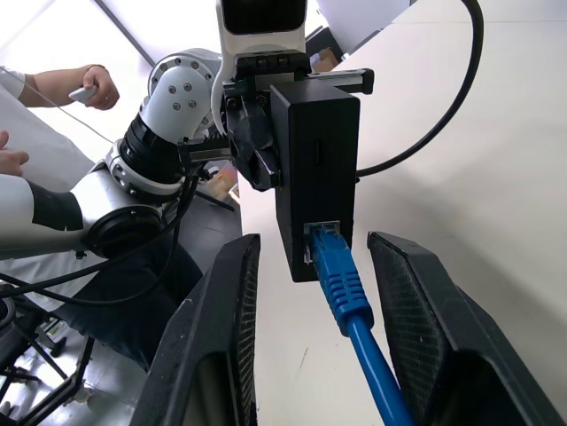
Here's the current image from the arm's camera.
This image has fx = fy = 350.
Measured from the camera, pixel x=347, y=94 is 4 inches away.
In the comparison between pixel x=330, y=199 and pixel x=151, y=154, the closer to the camera is pixel x=330, y=199.
Of the pair pixel x=407, y=344 and pixel x=344, y=139, the one farther out is pixel x=344, y=139.
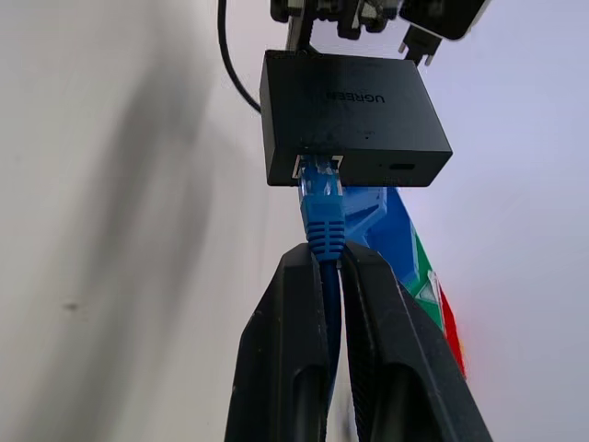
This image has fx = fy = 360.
Measured from the camera, pixel x=205, y=122 is 12 inches away.
In the comparison between pixel x=173, y=277 and pixel x=302, y=125, the closer to the camera is pixel x=302, y=125.
Of the pair pixel x=358, y=182 and pixel x=414, y=316, the one farther out is pixel x=358, y=182.
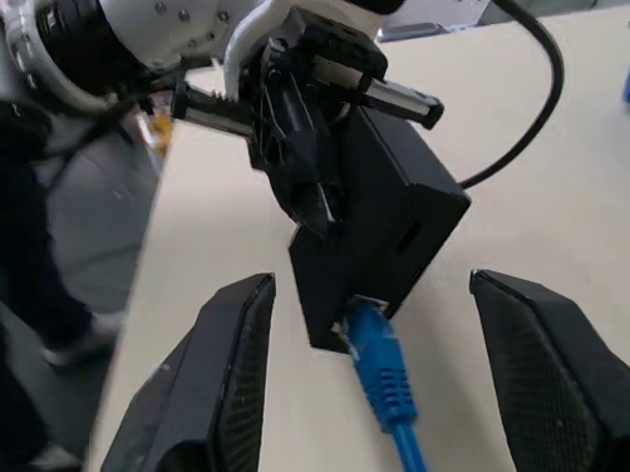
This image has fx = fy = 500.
Measured from the camera, pixel x=551, y=353 is 3 inches away.
In the comparison between pixel x=244, y=293 and pixel x=347, y=171, the closer to the camera is pixel x=244, y=293.
Of the pair pixel x=78, y=11 and pixel x=328, y=138, the one farther out is pixel x=78, y=11.
